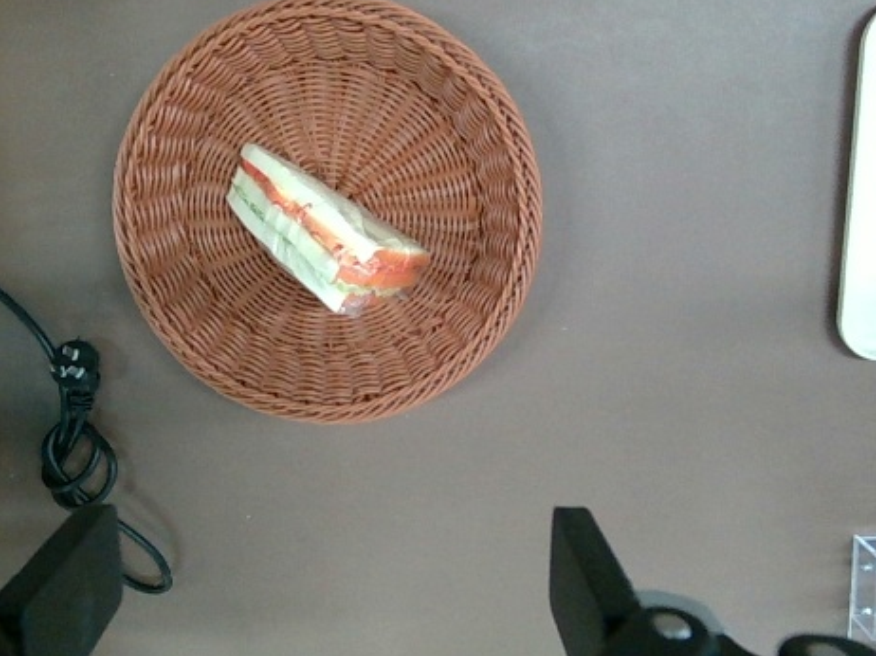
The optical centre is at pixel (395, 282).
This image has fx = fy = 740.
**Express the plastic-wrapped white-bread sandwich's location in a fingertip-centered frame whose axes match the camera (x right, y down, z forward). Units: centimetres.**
[-2.0, -7.0, 27.2]

